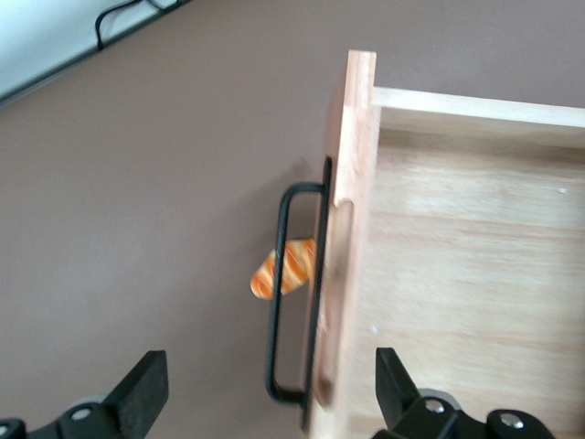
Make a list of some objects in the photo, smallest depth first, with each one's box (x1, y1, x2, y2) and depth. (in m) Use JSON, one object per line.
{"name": "wooden drawer", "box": [306, 51, 585, 439], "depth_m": 0.329}
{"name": "orange striped croissant", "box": [250, 239, 315, 299], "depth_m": 0.506}

